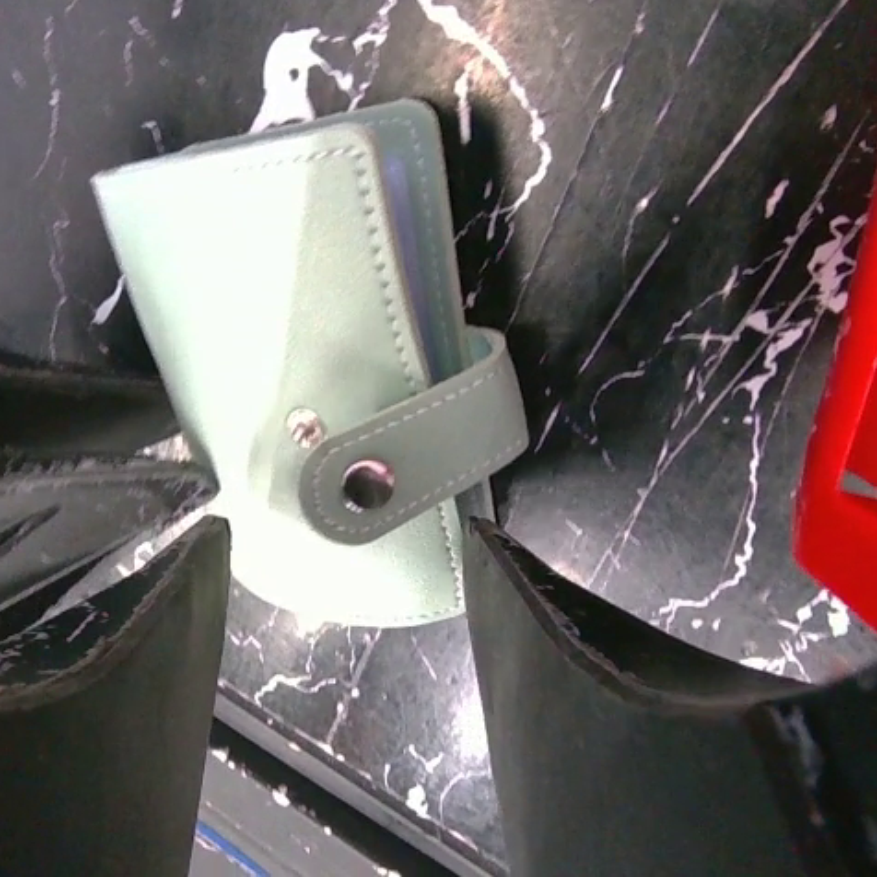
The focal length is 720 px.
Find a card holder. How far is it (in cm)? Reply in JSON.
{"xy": [286, 258], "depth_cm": 13.0}
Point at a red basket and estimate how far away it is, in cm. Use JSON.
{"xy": [868, 503], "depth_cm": 9.0}
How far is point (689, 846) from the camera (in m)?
0.056
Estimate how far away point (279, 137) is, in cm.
11.8
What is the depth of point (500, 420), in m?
0.128
